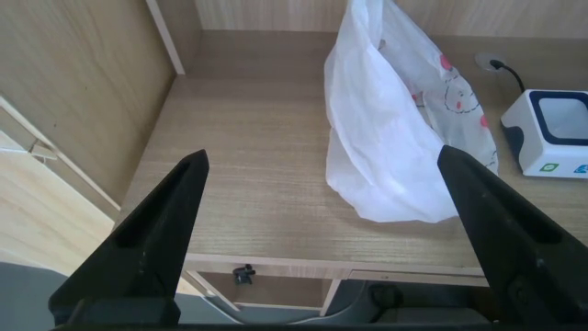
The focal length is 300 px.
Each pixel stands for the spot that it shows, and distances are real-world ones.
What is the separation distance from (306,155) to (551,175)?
342mm

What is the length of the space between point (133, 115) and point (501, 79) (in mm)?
627

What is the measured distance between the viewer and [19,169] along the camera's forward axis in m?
0.354

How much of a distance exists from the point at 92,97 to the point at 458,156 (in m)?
0.421

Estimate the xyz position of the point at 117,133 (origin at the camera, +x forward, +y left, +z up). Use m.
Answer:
(0.432, 0.253, 0.056)

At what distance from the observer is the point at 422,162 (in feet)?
1.094

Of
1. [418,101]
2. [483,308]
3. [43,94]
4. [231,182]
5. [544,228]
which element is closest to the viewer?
[544,228]

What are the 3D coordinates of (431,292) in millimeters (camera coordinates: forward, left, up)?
(1006, -460, -399)

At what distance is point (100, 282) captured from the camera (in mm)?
71

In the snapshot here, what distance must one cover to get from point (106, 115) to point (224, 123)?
0.162 m

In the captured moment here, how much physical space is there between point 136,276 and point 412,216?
0.338m

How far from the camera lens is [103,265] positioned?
0.247 feet

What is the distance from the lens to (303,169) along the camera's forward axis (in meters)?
0.431

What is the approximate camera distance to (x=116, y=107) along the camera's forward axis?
0.424 m

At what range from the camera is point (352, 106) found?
1.219 feet

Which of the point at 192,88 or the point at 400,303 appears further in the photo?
the point at 400,303

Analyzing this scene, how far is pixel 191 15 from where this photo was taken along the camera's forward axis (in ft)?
1.841

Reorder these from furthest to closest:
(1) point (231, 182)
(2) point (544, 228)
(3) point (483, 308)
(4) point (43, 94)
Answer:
(3) point (483, 308)
(1) point (231, 182)
(4) point (43, 94)
(2) point (544, 228)

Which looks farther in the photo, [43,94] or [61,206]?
[61,206]

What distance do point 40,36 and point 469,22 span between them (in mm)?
680

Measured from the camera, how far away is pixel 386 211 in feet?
1.173

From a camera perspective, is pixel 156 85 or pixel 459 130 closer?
pixel 459 130

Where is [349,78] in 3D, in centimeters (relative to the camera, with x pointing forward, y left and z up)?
(38.1, -7.1, 11.9)
